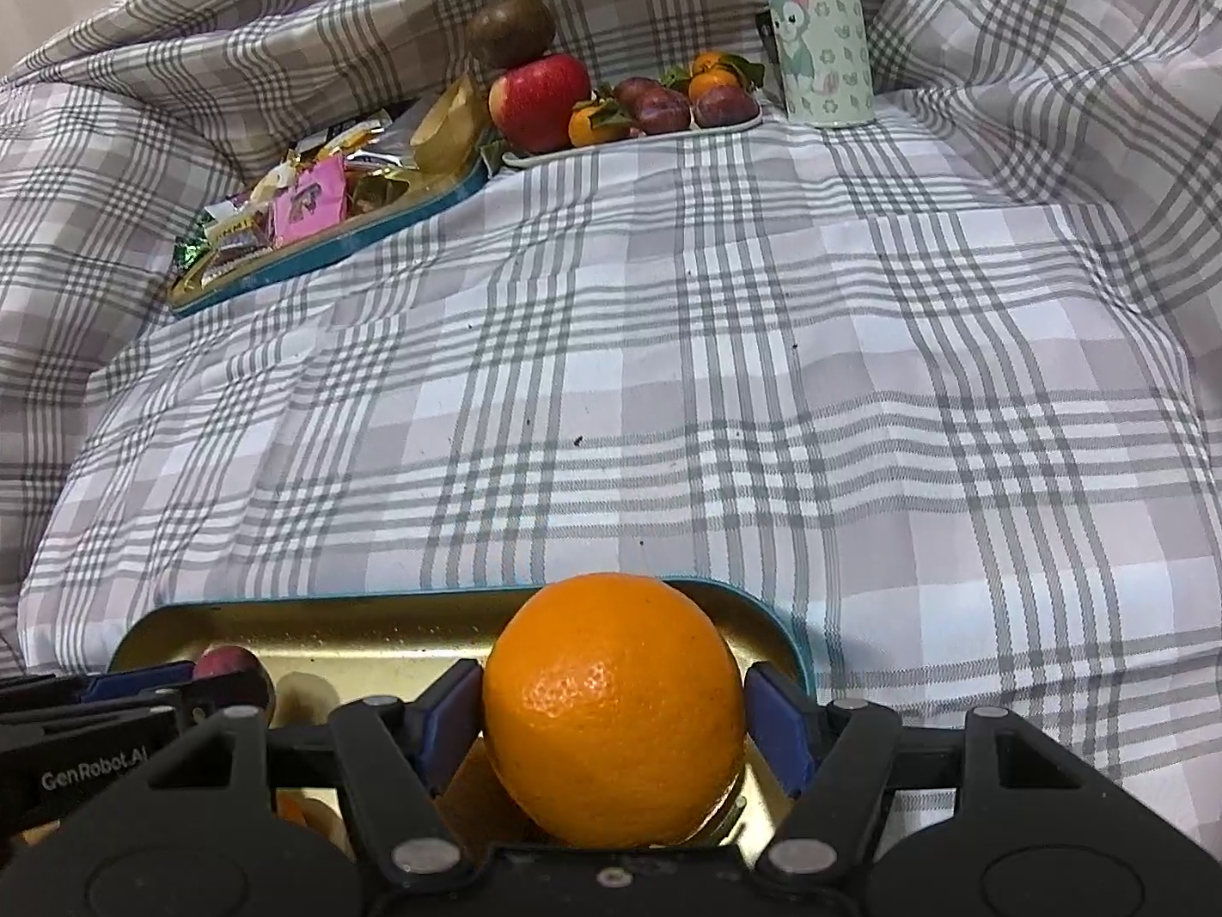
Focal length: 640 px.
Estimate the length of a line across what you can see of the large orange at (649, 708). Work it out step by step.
Actual size ~ 5.3 cm
Endpoints: (485, 715), (741, 705)
Apparent size = sqrt((741 - 485)**2 + (715 - 705)**2) = 256 px
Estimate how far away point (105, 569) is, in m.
0.290
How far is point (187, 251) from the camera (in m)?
0.434
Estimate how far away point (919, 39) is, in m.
0.311
